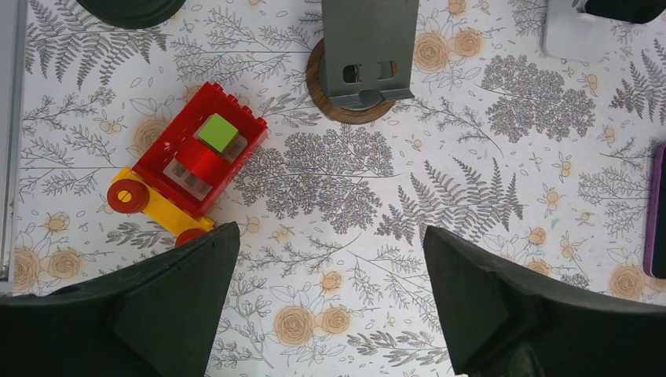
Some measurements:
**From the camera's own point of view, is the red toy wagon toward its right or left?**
left

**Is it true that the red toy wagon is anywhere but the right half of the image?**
yes

